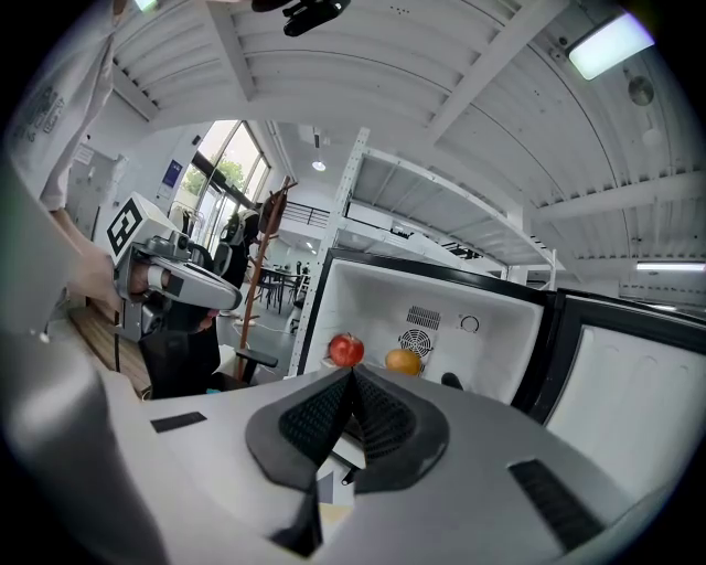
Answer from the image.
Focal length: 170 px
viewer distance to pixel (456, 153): 1328mm
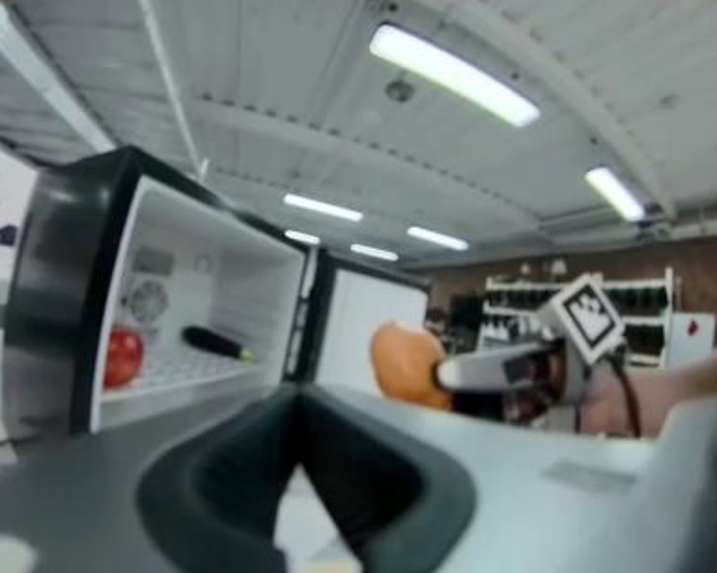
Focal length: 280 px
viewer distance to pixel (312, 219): 5178mm
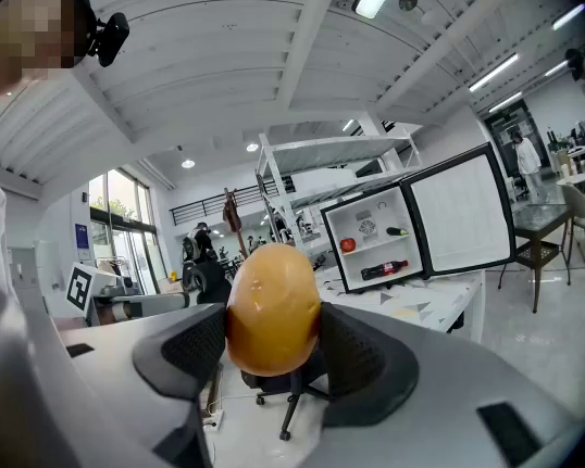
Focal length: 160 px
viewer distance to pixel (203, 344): 76mm
